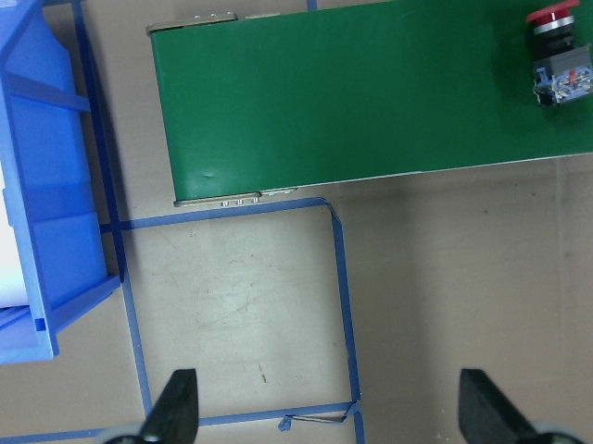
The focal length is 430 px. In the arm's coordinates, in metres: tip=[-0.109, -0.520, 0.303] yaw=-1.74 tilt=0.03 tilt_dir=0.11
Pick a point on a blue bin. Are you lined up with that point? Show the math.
Blue bin: pixel (60, 277)
Spot straight below the gripper: (315, 252)
Gap right in the picture ≈ -0.227 m
Gap up in the picture ≈ -0.003 m
Picture right, in the arm's axes = (cos(yaw), sin(yaw)) = (cos(-1.74), sin(-1.74)) = (-0.168, -0.986)
Picture up, in the arm's axes = (-sin(yaw), cos(yaw)) = (0.986, -0.168)
Move = gap right × picture right + gap up × picture up = -0.227 × (-0.168, -0.986) + (-0.003) × (0.986, -0.168) = (0.035, 0.224) m
New position = tip + move = (-0.109, -0.520) + (0.035, 0.224) = (-0.074, -0.296) m
Distance to move = √(0.035² + 0.224²) = 0.227 m
Lined up (within 0.02 m)? 0.227 ≥ 0.02, so no
